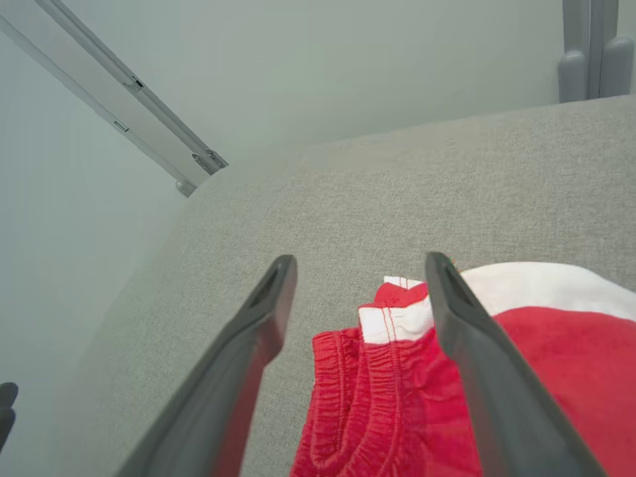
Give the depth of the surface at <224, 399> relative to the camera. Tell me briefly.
The z-distance from the camera to the surface at <224, 399> is 2.6 inches.

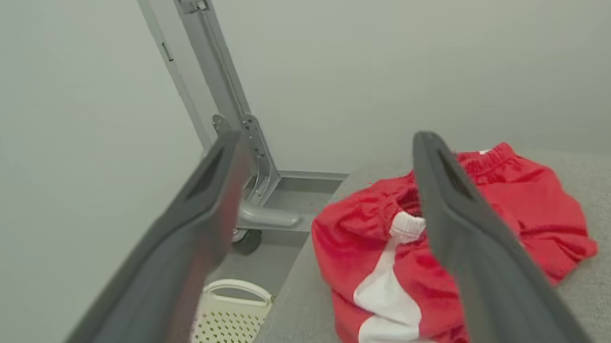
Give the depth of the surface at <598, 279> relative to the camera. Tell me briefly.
The z-distance from the camera to the surface at <598, 279> is 11.7 inches.

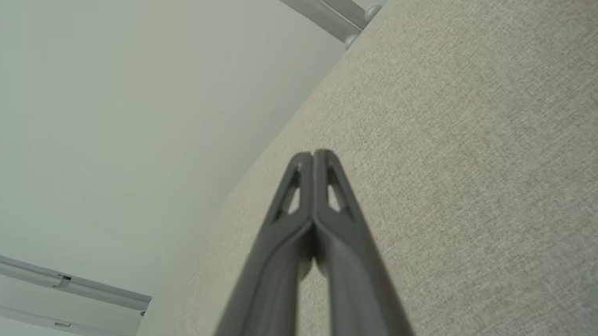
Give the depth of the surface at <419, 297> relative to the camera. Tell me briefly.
The z-distance from the camera to the surface at <419, 297> is 7.8 inches.

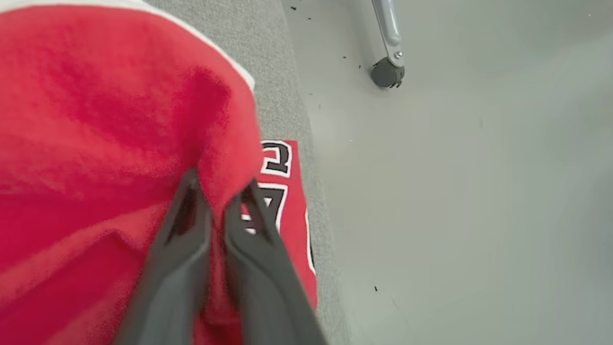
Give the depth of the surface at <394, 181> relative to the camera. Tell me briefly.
The z-distance from the camera to the surface at <394, 181> is 35.8 inches.

